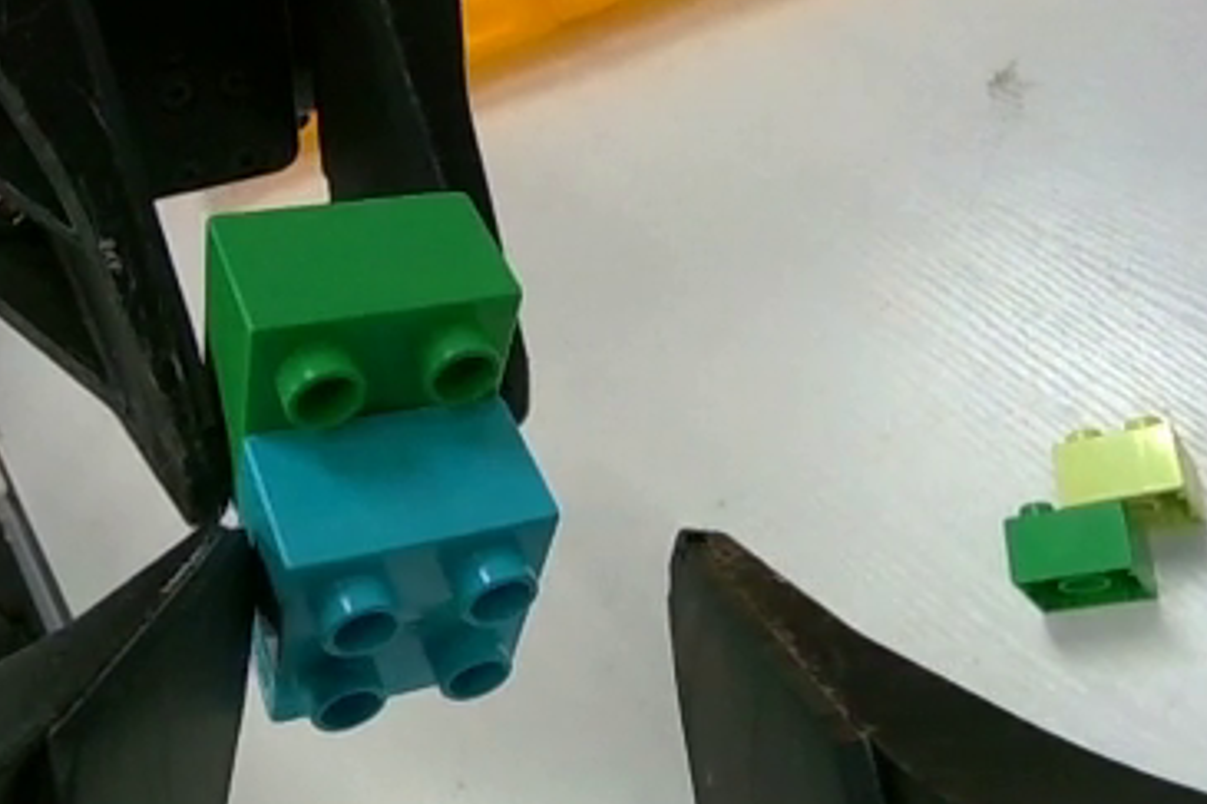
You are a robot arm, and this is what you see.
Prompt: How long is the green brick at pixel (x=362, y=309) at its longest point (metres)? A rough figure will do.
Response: 0.03 m.

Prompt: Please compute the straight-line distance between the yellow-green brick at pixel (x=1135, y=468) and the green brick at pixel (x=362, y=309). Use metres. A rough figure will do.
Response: 0.29 m.

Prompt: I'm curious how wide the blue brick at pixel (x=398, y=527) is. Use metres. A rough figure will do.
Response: 0.03 m.

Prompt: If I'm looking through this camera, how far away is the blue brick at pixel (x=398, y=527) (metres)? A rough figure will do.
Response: 0.14 m.

